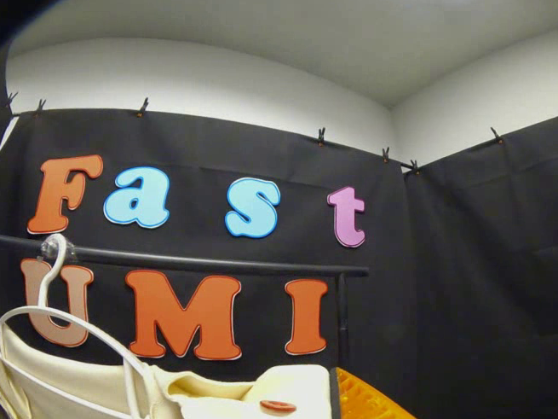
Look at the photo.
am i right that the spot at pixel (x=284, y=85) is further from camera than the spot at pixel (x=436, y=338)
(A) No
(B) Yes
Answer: B
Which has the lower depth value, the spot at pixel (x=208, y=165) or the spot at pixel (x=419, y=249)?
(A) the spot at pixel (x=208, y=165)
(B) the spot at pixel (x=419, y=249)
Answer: A
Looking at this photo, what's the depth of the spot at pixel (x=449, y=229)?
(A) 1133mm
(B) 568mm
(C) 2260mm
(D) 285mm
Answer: A
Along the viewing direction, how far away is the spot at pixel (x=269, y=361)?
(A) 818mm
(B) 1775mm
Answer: A
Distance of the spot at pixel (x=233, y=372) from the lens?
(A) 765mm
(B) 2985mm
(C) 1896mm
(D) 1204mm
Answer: A
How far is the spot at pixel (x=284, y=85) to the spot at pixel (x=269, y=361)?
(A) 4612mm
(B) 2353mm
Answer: B
